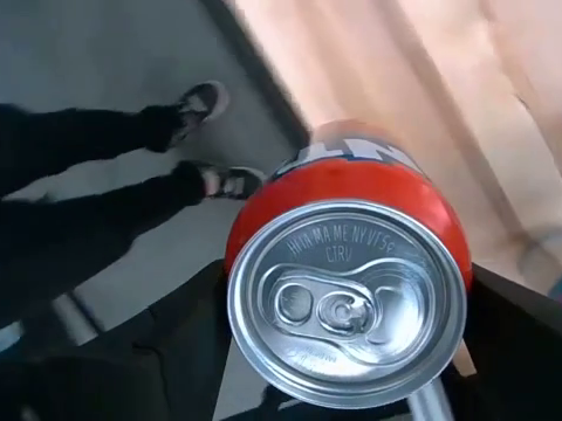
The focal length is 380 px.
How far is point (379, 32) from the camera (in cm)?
25.1
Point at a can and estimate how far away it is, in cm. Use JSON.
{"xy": [348, 262], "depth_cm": 8.4}
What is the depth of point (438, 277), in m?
0.084
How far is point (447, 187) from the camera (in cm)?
27.0
